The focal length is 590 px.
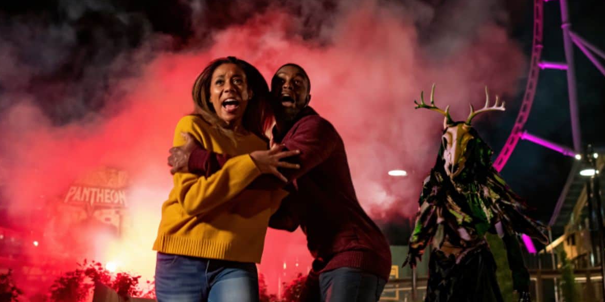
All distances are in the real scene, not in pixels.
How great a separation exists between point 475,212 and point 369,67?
7155mm

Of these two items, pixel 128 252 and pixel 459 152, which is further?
pixel 128 252

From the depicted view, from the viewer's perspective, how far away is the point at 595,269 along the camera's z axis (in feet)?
38.7

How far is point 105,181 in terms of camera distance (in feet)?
28.7

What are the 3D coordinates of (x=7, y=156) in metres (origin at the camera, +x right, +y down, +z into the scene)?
(-3.66, 0.07, 7.33)

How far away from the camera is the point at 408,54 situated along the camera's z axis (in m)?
9.72

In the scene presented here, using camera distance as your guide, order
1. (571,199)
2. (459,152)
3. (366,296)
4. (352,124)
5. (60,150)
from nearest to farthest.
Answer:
(366,296) < (459,152) < (60,150) < (352,124) < (571,199)

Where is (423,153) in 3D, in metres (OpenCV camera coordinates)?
(2.09, 0.05, 10.16)

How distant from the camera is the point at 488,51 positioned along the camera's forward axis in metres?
10.8

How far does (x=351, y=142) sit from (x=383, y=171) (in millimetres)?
869

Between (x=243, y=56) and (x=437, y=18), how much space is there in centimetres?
334

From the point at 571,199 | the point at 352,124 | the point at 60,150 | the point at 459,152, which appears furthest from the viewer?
the point at 571,199

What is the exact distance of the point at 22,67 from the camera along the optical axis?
7.52 metres

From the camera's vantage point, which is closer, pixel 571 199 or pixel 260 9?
pixel 260 9

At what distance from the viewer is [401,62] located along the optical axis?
9643 millimetres

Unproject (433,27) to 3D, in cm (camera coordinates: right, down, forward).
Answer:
(219, -207, 987)

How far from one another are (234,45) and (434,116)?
12.0 ft

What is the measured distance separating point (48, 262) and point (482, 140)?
6.80m

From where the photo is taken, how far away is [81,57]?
26.3ft

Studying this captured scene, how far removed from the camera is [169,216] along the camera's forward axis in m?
1.87

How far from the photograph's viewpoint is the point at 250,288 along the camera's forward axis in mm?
1795

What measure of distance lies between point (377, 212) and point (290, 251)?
1774 millimetres

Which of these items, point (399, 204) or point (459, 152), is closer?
point (459, 152)
